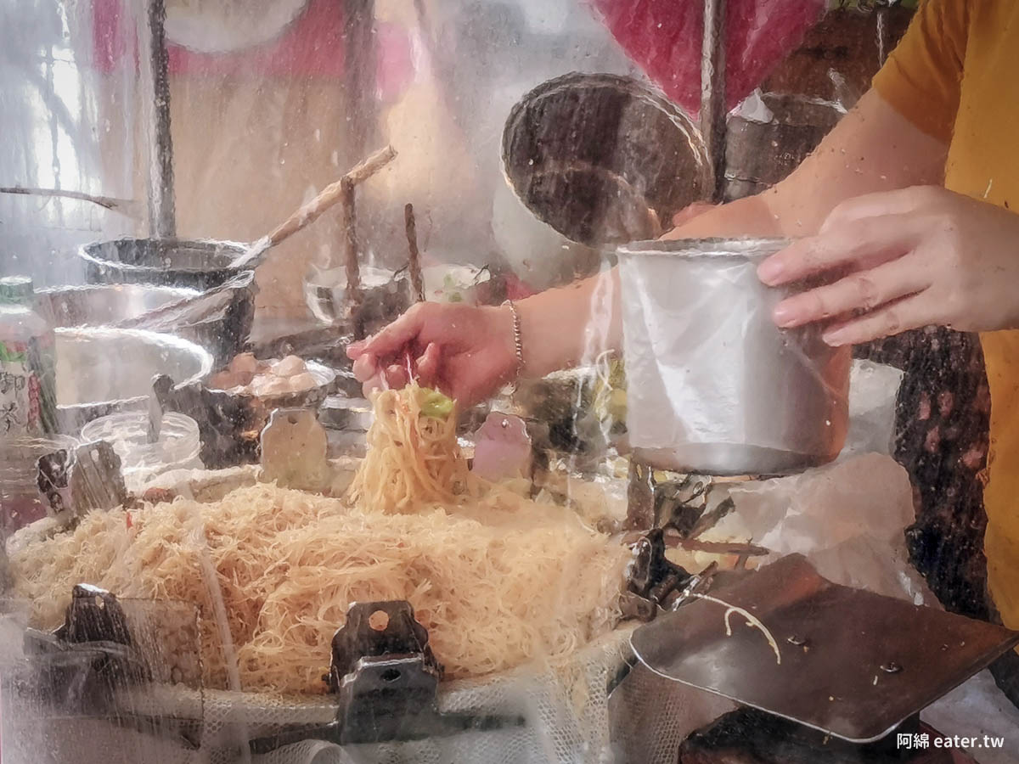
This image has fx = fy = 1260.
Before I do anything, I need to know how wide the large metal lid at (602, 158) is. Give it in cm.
16.3cm

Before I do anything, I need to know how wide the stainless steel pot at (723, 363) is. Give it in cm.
15.4cm

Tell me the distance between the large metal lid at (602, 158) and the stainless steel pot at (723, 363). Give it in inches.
7.4in

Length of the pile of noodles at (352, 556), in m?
0.488m

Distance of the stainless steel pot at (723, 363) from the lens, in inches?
34.8in

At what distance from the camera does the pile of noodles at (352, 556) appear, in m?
0.984m

